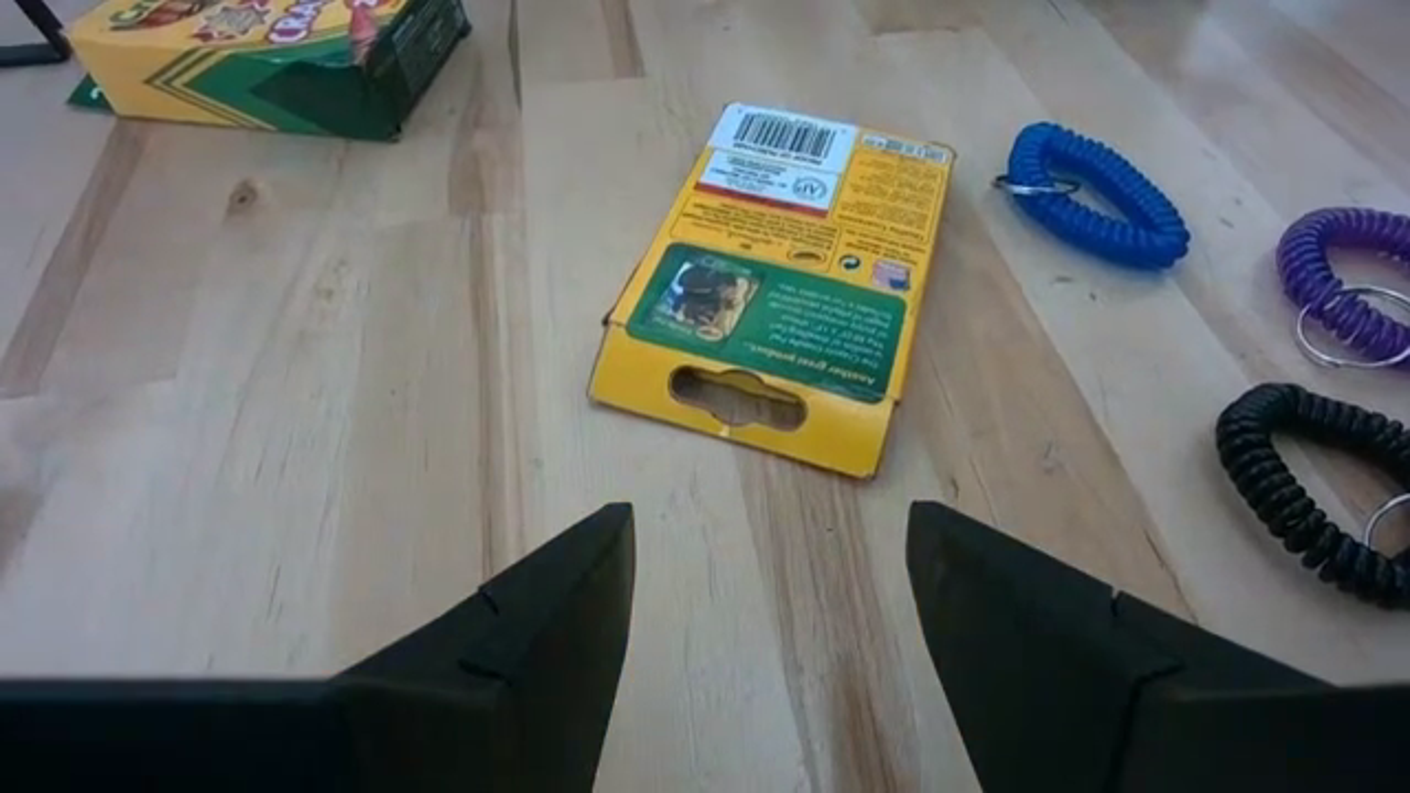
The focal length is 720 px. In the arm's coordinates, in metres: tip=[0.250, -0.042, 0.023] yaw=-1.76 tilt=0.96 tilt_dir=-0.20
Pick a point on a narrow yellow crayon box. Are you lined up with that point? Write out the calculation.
Narrow yellow crayon box: at (765, 309)
Spot straight below the gripper: (761, 607)
Offset right in the picture ≈ 0.004 m
Offset up in the picture ≈ 0.070 m
Picture right, in the arm's axes = (cos(yaw), sin(yaw)) = (cos(-1.76), sin(-1.76)) = (-0.188, -0.982)
Picture up, in the arm's axes = (-sin(yaw), cos(yaw)) = (0.982, -0.188)
Move = offset right * picture right + offset up * picture up = 0.004 * (-0.188, -0.982) + 0.070 * (0.982, -0.188) = (0.068, -0.017) m
New position = tip + move = (0.250, -0.042) + (0.068, -0.017) = (0.318, -0.059) m
Length of the move = sqrt(0.068^2 + (-0.017)^2) = 0.070 m
Lined up (within 0.02 m)? 0.070 >= 0.02, so no
